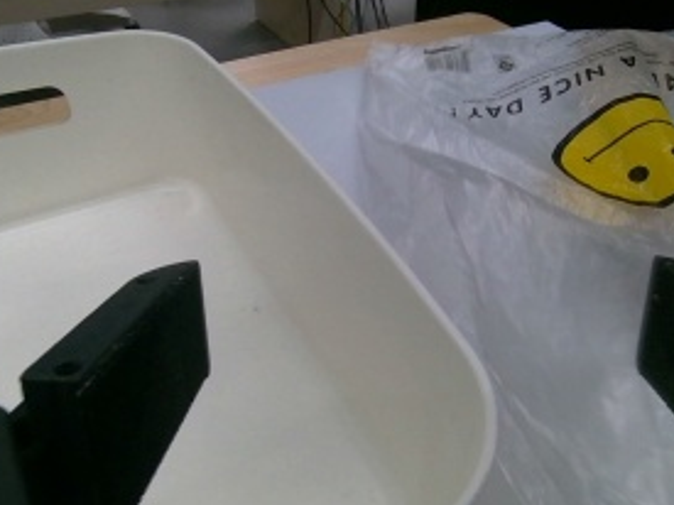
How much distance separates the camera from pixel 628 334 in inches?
10.24

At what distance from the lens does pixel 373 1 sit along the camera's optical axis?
1646 mm

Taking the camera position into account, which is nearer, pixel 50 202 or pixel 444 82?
pixel 50 202

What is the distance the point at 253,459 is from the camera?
0.211 meters

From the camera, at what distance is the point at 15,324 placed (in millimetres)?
256

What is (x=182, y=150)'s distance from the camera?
314mm

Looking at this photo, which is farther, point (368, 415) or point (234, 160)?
point (234, 160)

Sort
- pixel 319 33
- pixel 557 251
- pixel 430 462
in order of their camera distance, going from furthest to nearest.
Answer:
pixel 319 33, pixel 557 251, pixel 430 462

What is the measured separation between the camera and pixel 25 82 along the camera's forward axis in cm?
26.6

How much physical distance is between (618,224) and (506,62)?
0.661ft

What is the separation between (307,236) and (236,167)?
0.073 meters

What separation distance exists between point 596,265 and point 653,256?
38 millimetres

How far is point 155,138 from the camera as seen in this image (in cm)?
30.9

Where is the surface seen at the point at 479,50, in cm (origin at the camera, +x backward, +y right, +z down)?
(-47.0, 12.8, -18.1)

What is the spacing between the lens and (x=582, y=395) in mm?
234

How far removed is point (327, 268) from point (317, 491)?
85 mm

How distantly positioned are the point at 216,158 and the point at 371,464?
0.173m

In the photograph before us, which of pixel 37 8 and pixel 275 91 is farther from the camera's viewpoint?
pixel 37 8

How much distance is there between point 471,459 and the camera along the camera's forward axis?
0.408 feet

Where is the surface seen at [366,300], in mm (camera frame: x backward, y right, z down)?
(-183, 10, 16)

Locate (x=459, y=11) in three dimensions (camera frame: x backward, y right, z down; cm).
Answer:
(-131.9, 30.8, -60.6)

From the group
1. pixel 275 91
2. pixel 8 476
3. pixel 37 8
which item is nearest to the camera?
pixel 8 476

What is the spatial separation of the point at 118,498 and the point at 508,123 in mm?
382
